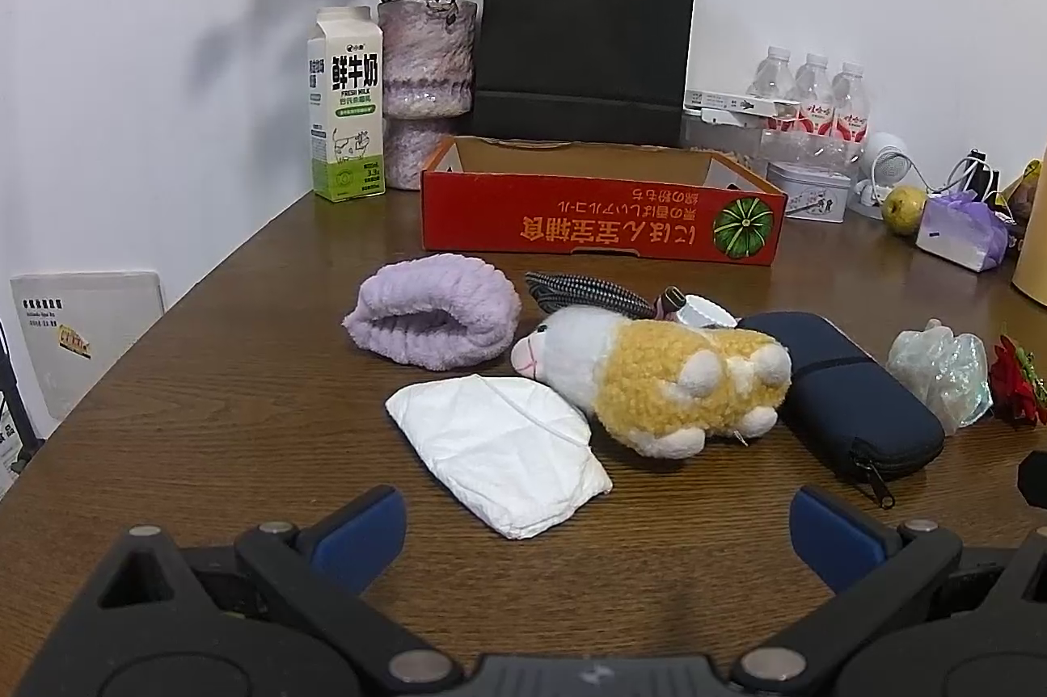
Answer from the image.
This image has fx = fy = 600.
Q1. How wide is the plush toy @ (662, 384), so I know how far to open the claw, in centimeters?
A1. ~5.7 cm

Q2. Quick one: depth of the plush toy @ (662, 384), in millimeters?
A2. ~246 mm

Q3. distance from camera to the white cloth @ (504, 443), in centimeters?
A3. ~25.9 cm

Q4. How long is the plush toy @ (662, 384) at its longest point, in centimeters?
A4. ~13.4 cm

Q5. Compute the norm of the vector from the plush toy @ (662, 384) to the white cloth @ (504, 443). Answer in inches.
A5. ~2.9 in

